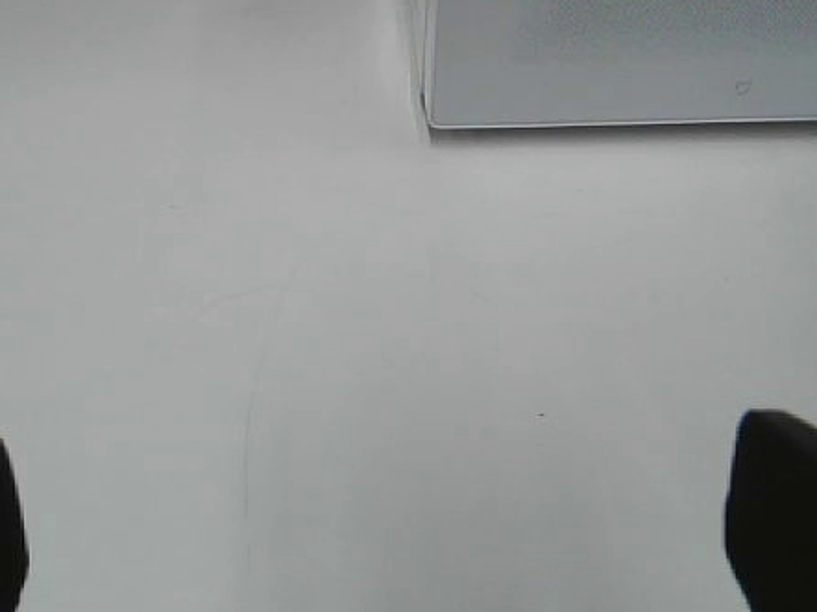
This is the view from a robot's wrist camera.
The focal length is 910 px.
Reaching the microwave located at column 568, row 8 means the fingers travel 103 mm to the right, 44 mm up and 385 mm forward.
